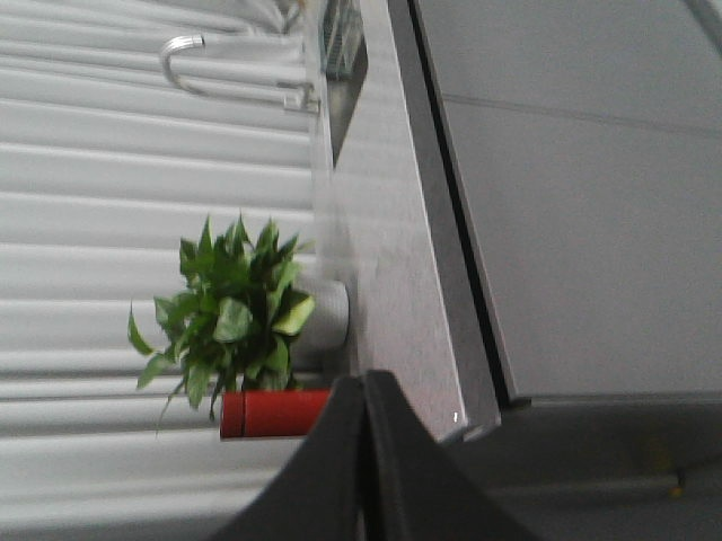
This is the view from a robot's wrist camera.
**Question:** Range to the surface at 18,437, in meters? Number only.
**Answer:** 1.23

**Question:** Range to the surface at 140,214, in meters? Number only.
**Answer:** 1.56

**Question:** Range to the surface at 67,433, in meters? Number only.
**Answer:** 1.26

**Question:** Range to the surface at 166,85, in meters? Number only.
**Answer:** 1.76

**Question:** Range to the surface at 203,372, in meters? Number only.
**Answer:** 1.06

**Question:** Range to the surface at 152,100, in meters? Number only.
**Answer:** 1.71

